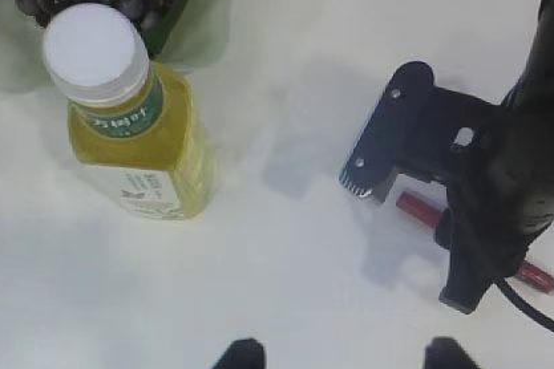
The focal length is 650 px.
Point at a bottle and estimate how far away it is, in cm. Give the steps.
Location: (136, 130)
Endpoints: (69, 132), (190, 92)
Size in pixels = sqrt((190 - 69)^2 + (132 - 92)^2) = 127 px
Physical size ≈ 6.5 cm
Distance from the camera = focal length * physical size / size in pixels = 650 * 6.5 / 127 = 33.3 cm
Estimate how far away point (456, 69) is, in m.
0.513
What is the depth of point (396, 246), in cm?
47.6
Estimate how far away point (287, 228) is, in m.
0.472
